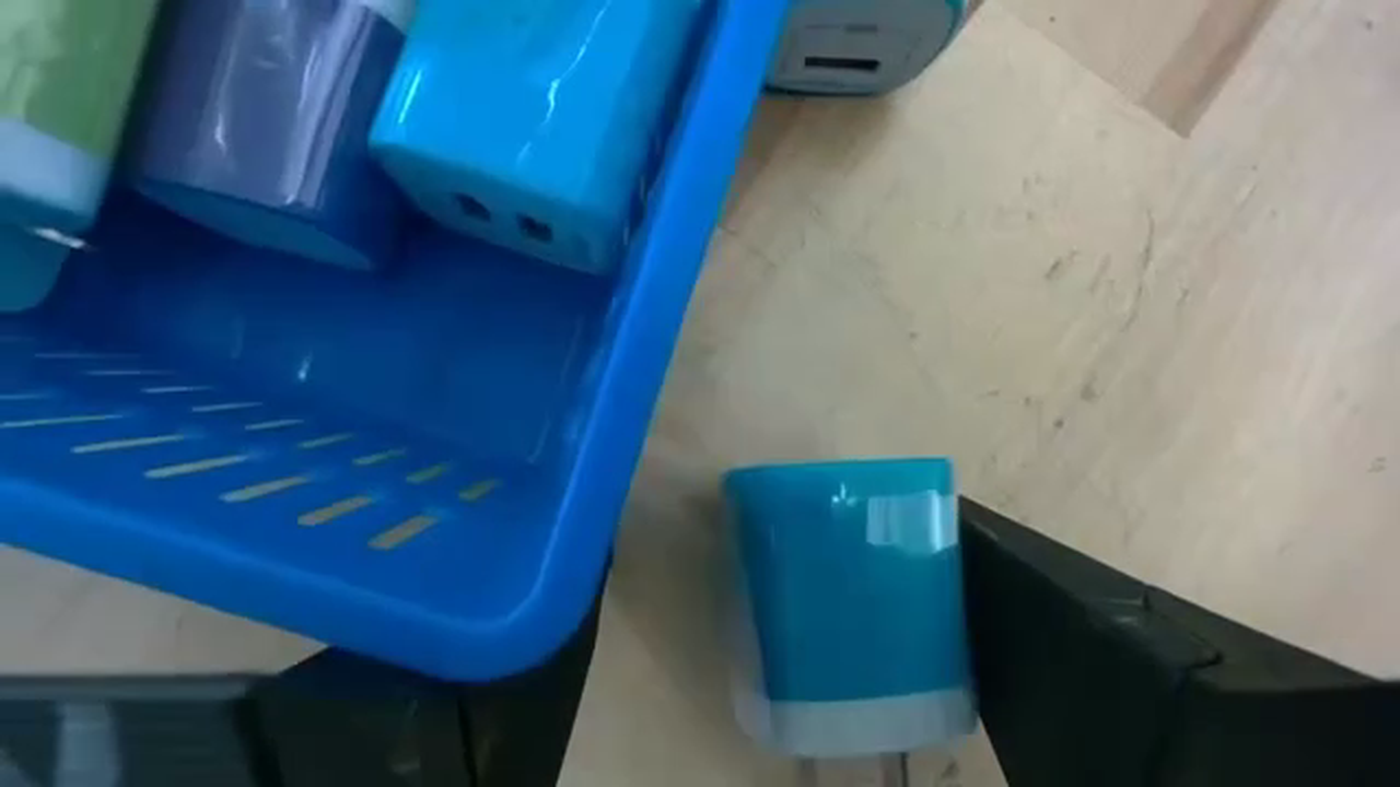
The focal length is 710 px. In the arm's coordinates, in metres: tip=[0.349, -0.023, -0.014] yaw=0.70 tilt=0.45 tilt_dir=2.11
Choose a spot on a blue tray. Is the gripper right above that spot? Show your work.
Blue tray: pixel (318, 444)
Where the gripper would land: (771, 523)
Gap right in the image: about -0.062 m
Gap up in the image: about 0.012 m
Image right, in the arm's axes = (cos(yaw), sin(yaw)) = (cos(0.70), sin(0.70)) = (0.765, 0.644)
Image up, in the arm's axes = (-sin(yaw), cos(yaw)) = (-0.644, 0.765)
Move = gap right * image right + gap up * image up = -0.062 * (0.765, 0.644) + 0.012 * (-0.644, 0.765) = (-0.055, -0.031) m
Goal = tip + move = (0.349, -0.023) + (-0.055, -0.031) = (0.294, -0.054) m
Distance to move = sqrt((-0.055)^2 + (-0.031)^2) = 0.063 m
Lined up (within 0.02 m)? 0.063 >= 0.02, so no
